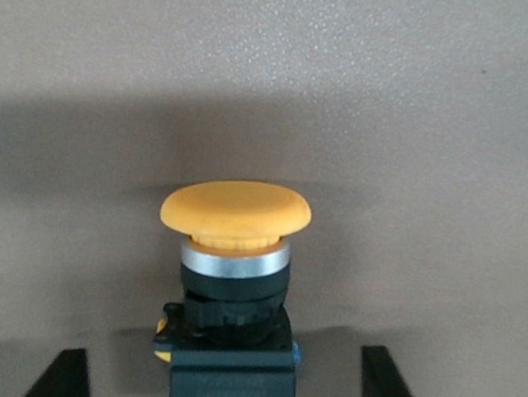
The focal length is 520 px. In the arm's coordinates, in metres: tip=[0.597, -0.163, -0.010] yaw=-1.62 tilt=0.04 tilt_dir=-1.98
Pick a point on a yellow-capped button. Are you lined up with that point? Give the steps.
Yellow-capped button: at (233, 217)
Where the gripper would land: (224, 361)
Offset right in the picture ≈ 0.004 m
Offset up in the picture ≈ 0.054 m
Picture right, in the arm's axes = (cos(yaw), sin(yaw)) = (cos(-1.62), sin(-1.62)) = (-0.049, -0.999)
Picture up, in the arm's axes = (-sin(yaw), cos(yaw)) = (0.999, -0.049)
Move = offset right × picture right + offset up × picture up = 0.004 × (-0.049, -0.999) + 0.054 × (0.999, -0.049) = (0.054, -0.007) m
New position = tip + move = (0.597, -0.163) + (0.054, -0.007) = (0.651, -0.170) m
Distance to move = √(0.054² + (-0.007)²) = 0.054 m
Lined up (within 0.02 m)? 0.054 ≥ 0.02, so no
